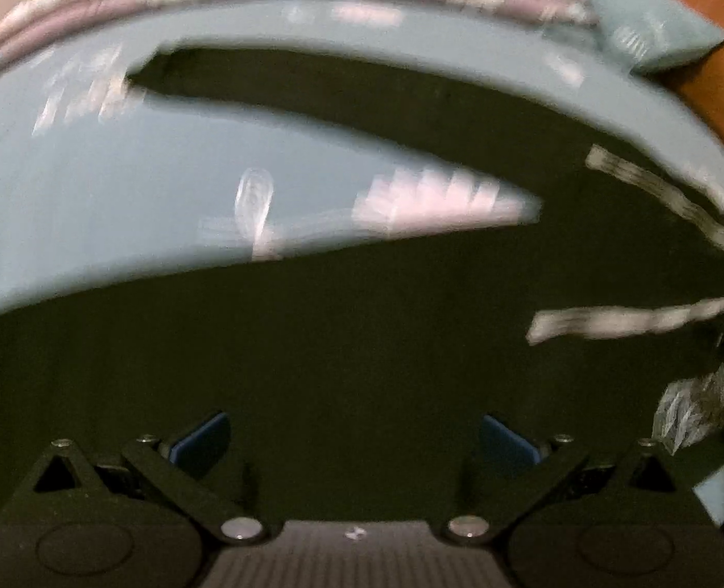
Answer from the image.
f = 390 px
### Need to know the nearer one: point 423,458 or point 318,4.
Point 423,458.

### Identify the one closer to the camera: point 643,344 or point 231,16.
Point 643,344.

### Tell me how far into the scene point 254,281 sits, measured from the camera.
About 0.239 meters.

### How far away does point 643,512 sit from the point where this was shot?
About 0.049 meters.

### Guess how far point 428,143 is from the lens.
About 0.354 meters.

